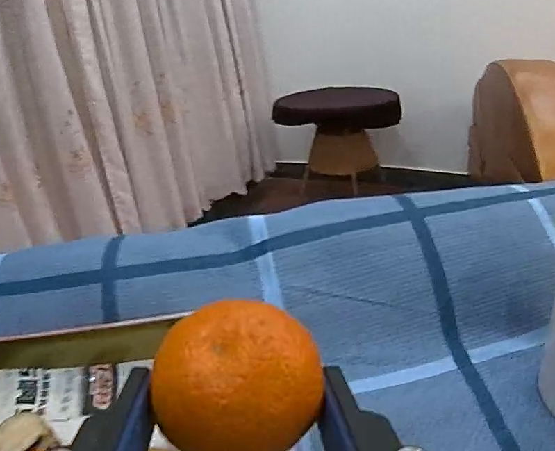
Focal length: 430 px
camera depth of the spot at pixel [94, 2]: 4 feet
camera depth of the spot at pixel [294, 73]: 8 feet
camera depth of the spot at pixel [217, 149]: 7 feet
camera depth of the spot at pixel [398, 127]: 8 feet
camera depth of the spot at pixel [83, 128]: 4 feet
point-to-point distance the spot at pixel [94, 2]–the spot at pixel [398, 127]: 6 feet
